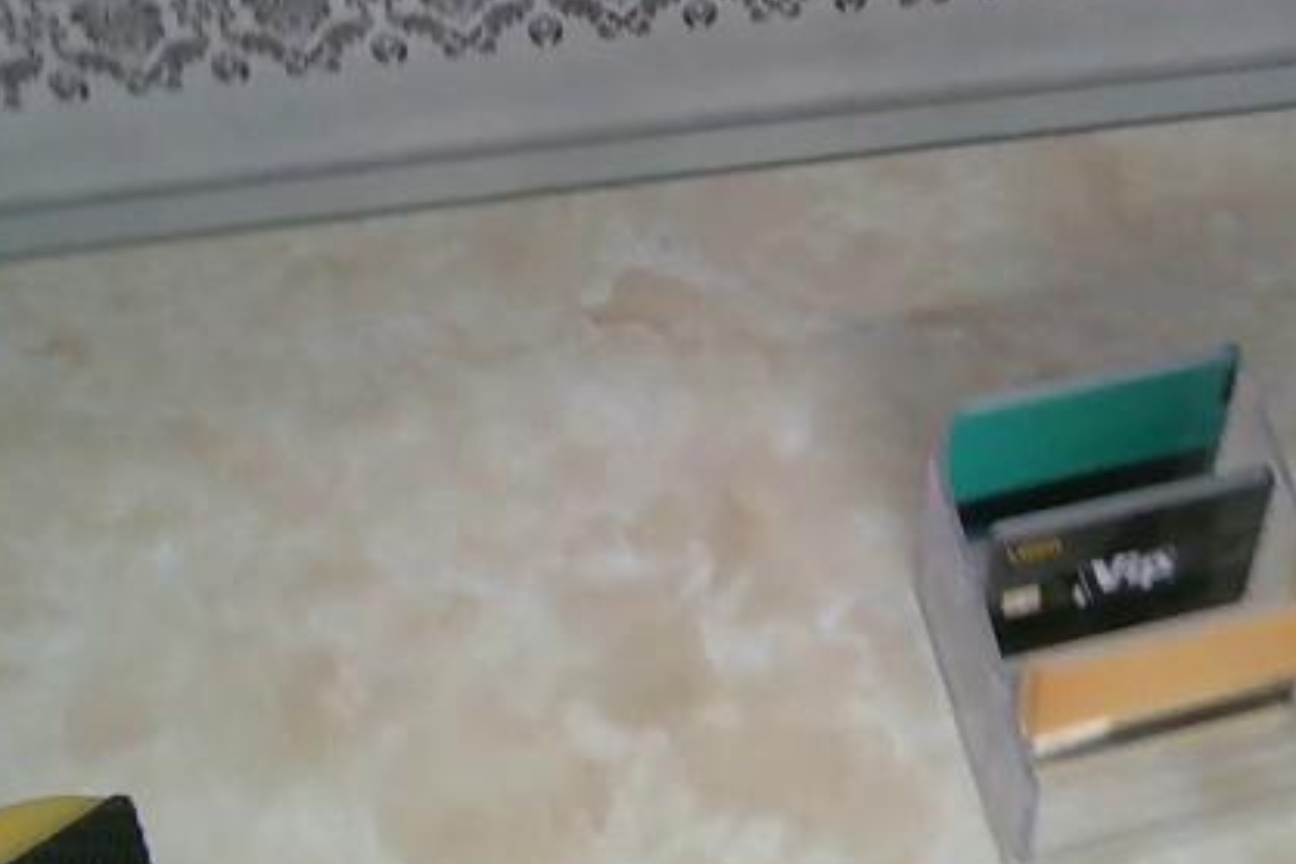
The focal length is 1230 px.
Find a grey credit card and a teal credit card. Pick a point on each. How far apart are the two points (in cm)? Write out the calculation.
Grey credit card: at (1160, 551), depth ≈ 35.7 cm
Teal credit card: at (1061, 442), depth ≈ 36.0 cm
Gap in the image plane ≈ 4.3 cm
Depth gap = 36.0 - 35.7 = 0.3 cm
Straight-line distance = √(gap in the image plane² + depth gap²) = √(4.3² + 0.3²) = 4.3 cm
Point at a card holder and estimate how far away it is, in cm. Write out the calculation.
Position in the image: (1145, 688)
Opposite edges: (1066, 386), (1191, 826)
Apparent size = √((1191 - 1066)² + (826 - 386)²) = 457 px
Actual size ≈ 14.1 cm
Depth = focal length · actual size / apparent size = 1230 · 14.1 / 457 = 37.9 cm
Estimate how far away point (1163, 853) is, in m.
0.364
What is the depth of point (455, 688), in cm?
38.9
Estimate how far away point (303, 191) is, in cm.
48.5
